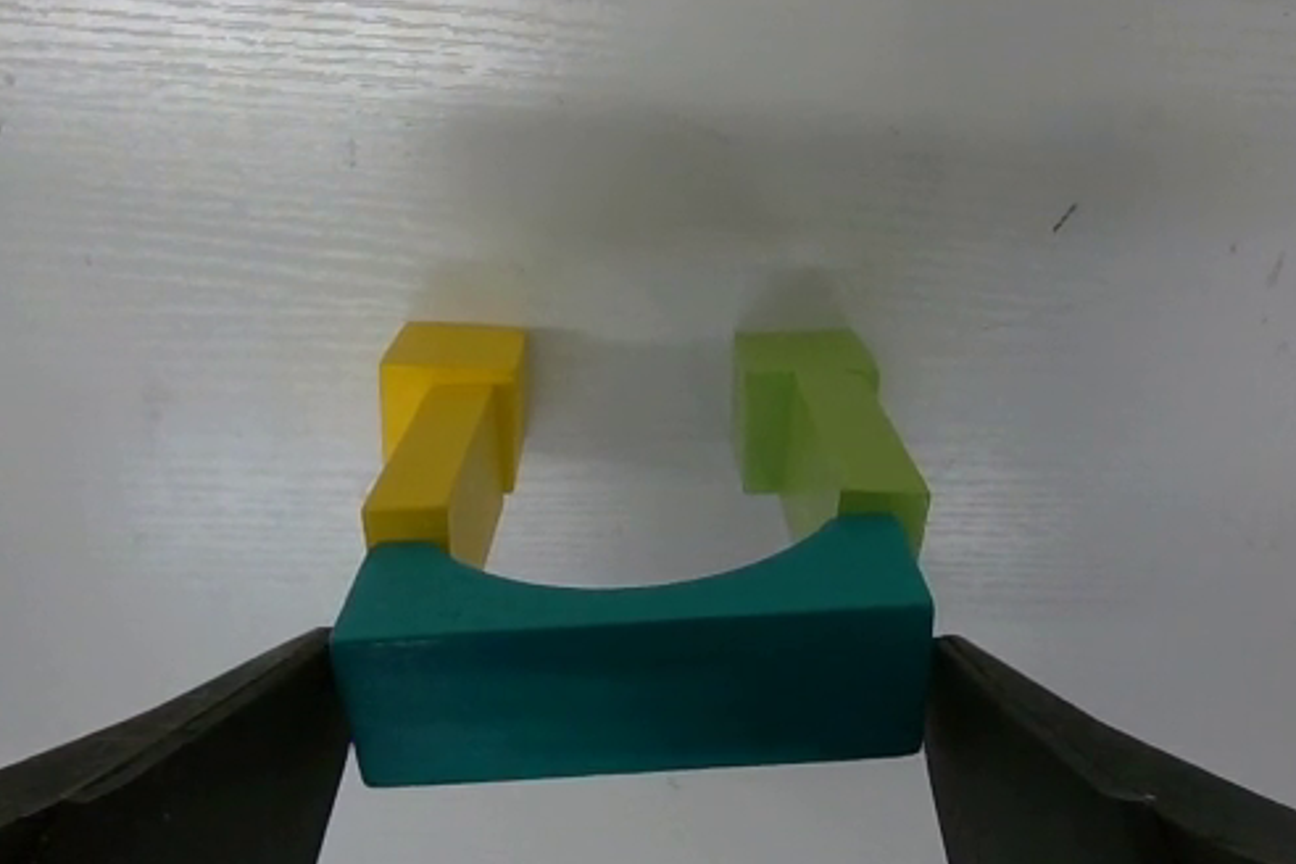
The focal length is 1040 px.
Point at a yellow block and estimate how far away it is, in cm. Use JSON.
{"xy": [435, 354], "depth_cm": 19.4}
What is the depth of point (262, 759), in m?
0.118
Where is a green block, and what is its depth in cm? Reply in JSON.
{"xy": [817, 441], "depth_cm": 16.7}
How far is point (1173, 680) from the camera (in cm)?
25.5
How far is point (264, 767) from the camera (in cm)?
11.8
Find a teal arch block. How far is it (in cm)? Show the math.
Position in the image: (794, 657)
Edge pixels: (336, 669), (930, 634)
Apparent size = √((930 − 336)² + (669 − 634)²) = 595 px
True size ≈ 7.5 cm
Distance from the camera = focal length × true size ÷ apparent size = 1040 × 7.5 ÷ 595 = 13.1 cm
